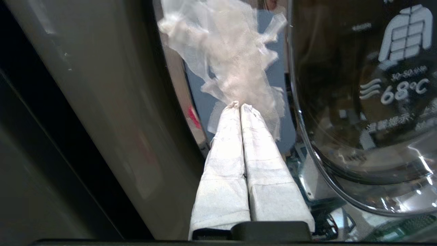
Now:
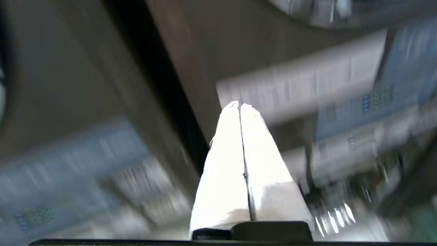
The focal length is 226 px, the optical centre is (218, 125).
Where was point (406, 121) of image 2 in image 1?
out of view
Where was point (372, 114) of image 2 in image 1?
out of view
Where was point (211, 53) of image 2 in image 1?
out of view
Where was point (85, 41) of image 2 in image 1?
out of view
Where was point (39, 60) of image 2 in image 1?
out of view
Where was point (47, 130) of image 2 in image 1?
out of view
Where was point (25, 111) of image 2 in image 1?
out of view
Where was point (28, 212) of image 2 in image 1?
out of view
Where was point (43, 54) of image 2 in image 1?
out of view
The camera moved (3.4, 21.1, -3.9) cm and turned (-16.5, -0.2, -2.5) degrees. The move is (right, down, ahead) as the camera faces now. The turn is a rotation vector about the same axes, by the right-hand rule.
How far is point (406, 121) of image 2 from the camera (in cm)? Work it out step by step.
Same point in image 1: out of view, so can't triangulate
Estimated depth ≈ 54.7 cm
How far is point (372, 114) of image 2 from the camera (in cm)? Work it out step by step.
Same point in image 1: out of view, so can't triangulate
Estimated depth ≈ 48.5 cm
